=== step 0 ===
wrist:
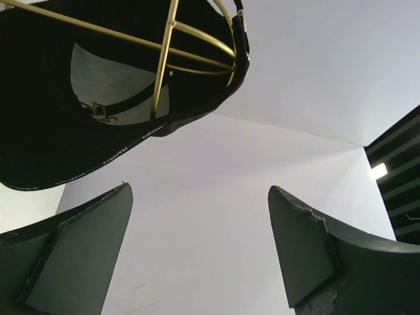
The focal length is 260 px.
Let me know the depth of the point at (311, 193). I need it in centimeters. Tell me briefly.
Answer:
Somewhere near 79.7 cm.
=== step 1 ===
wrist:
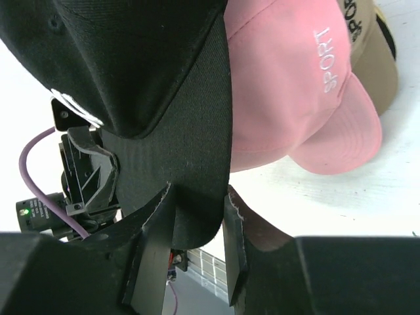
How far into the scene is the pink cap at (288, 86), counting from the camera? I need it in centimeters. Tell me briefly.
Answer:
The depth is 16.2 cm.
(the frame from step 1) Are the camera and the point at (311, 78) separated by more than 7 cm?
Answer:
Yes
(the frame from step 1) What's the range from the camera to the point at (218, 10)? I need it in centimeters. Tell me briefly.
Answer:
It's about 10.9 cm away.
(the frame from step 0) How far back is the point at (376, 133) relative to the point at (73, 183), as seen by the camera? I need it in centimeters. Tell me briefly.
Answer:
28.2 cm.
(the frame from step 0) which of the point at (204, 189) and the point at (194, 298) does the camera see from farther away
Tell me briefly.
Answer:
I think the point at (204, 189).
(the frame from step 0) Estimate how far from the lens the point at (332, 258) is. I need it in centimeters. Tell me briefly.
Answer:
Roughly 7.2 cm.
